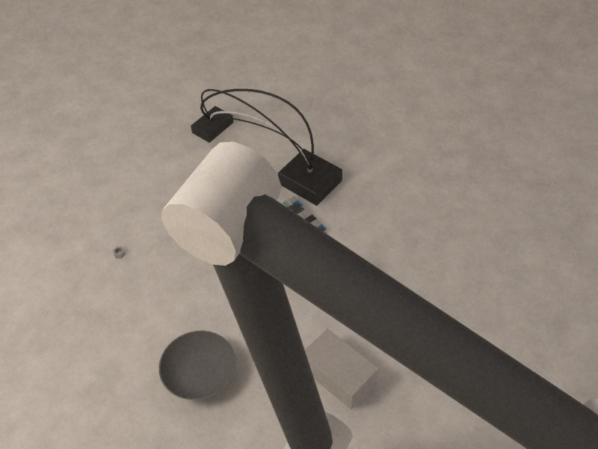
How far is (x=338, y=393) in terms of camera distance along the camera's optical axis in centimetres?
150.3

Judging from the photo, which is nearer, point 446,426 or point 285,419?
point 285,419

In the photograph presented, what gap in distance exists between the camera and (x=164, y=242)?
179.1cm

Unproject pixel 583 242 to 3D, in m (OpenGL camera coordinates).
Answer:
(0.677, -0.042, -1.762)

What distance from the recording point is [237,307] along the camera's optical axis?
924mm

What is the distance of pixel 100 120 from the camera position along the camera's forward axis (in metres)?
2.069

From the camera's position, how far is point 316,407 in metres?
1.122

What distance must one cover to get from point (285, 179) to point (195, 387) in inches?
22.94

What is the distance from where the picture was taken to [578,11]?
2332 millimetres

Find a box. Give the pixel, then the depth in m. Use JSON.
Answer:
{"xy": [341, 368], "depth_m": 1.498}

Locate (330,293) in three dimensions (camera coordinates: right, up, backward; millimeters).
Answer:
(34, -73, -787)

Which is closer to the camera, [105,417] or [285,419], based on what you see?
[285,419]

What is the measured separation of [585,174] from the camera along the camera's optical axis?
1897 mm

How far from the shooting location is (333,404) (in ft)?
4.976

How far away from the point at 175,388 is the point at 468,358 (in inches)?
35.08

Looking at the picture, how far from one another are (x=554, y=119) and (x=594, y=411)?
138.2 centimetres

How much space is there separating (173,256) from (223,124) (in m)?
0.436

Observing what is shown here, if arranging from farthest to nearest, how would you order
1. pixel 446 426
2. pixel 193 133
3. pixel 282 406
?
pixel 193 133
pixel 446 426
pixel 282 406
